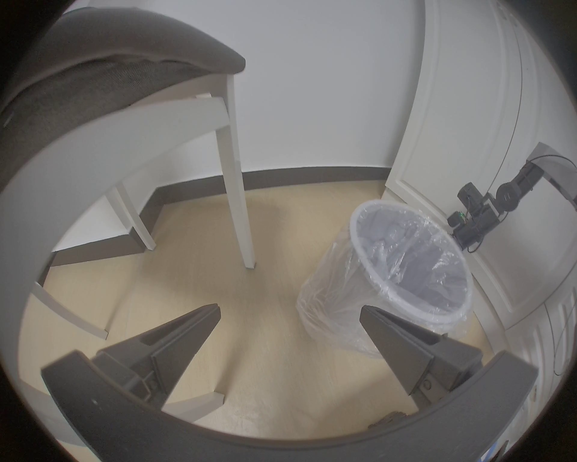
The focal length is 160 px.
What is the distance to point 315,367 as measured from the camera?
0.844 ft

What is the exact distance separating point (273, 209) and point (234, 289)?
351mm

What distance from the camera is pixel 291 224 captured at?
0.564 m

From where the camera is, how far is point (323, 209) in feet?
2.116

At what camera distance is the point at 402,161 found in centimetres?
54.8

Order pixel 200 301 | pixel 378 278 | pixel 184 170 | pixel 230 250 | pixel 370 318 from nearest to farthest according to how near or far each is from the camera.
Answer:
pixel 370 318 < pixel 378 278 < pixel 200 301 < pixel 230 250 < pixel 184 170

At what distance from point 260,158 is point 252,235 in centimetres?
34.7

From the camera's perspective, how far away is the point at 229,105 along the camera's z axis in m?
0.162

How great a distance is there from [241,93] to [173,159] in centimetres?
36.7

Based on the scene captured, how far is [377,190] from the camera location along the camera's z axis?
2.697 ft

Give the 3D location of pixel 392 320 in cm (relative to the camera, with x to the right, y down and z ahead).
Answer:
(5.4, 4.7, 6.6)

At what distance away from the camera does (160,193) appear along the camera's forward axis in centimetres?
56.8

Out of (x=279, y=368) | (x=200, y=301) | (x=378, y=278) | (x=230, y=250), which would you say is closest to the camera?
(x=378, y=278)

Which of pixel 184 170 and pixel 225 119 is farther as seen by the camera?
pixel 184 170

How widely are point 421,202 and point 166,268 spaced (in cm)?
94.4

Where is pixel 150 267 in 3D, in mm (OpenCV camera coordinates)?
(-442, 114, 384)

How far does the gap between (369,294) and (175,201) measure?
2.654 ft

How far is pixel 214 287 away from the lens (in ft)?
1.223

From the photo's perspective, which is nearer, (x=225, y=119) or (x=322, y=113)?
(x=225, y=119)

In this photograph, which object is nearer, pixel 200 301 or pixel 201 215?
pixel 200 301

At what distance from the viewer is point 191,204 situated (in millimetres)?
619

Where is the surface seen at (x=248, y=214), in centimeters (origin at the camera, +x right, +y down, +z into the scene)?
(-15.8, -6.7, 59.2)

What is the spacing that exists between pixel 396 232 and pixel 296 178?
56.6 centimetres
